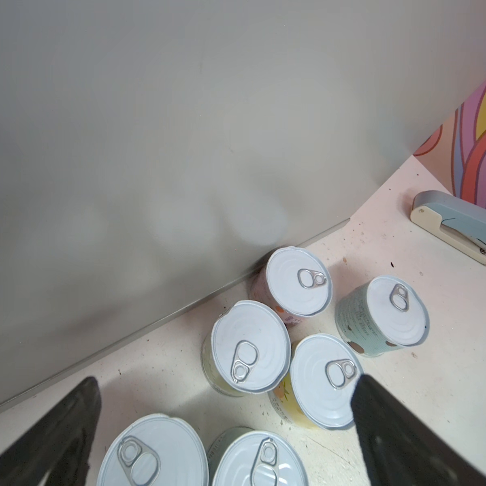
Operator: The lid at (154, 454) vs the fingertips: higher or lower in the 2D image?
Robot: lower
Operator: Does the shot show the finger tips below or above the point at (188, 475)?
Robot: above
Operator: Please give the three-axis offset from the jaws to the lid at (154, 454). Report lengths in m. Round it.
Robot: left 0.05, down 0.13 and forward 0.05
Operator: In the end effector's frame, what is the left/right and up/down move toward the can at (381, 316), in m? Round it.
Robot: right 0.17 and down 0.11
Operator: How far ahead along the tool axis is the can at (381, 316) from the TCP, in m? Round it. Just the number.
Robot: 0.16
